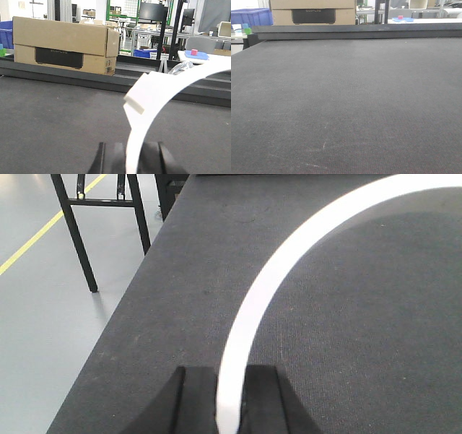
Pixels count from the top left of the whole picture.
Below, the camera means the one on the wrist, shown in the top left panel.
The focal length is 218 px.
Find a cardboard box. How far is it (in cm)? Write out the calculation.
Location: (62, 44)
Endpoints: (13, 38), (117, 52)
Size in the image = √((117 - 13)² + (52 - 38)²) = 105 px
Physical size ≈ 50.5 cm
Distance from the camera = focal length × physical size / size in the image = 218 × 50.5 / 105 = 104.8 cm
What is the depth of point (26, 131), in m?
0.65
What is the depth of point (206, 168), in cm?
57.4
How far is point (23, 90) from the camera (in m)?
0.95
